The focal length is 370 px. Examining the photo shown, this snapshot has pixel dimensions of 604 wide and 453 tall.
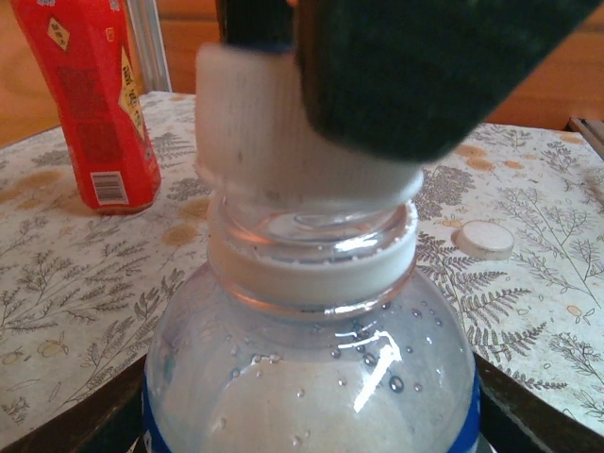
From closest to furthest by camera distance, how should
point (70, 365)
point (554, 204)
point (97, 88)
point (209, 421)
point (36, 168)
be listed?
1. point (209, 421)
2. point (70, 365)
3. point (97, 88)
4. point (554, 204)
5. point (36, 168)

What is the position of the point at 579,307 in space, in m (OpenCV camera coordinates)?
(0.178, 0.052, 0.234)

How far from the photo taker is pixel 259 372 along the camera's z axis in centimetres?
6.8

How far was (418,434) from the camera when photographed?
66mm

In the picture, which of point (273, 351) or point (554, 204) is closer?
point (273, 351)

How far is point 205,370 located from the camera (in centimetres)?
7.1

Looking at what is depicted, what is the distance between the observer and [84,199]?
31.7 centimetres

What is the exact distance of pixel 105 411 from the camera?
67 mm

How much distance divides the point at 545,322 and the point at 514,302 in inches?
0.80

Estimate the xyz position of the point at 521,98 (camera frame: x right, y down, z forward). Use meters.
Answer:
(0.333, -0.193, 0.555)

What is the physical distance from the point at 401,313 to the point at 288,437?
0.105ft

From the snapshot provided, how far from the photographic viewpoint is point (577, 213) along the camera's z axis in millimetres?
330

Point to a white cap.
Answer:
[274, 123]

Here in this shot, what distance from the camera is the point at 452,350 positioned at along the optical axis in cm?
7.7

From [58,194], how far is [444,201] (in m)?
0.373

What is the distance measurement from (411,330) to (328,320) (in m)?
0.019

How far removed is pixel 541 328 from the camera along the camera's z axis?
219 millimetres

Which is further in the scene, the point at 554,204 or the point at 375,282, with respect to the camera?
the point at 554,204
